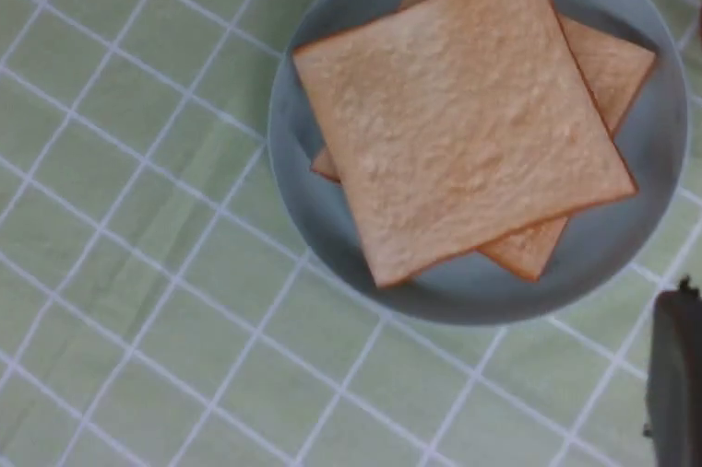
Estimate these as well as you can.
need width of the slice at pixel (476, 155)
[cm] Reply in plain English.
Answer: About 11.1cm.
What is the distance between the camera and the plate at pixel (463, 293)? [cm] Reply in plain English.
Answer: I'd estimate 37.6cm.
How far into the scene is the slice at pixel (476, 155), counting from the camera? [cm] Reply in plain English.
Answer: Roughly 35.2cm from the viewpoint.
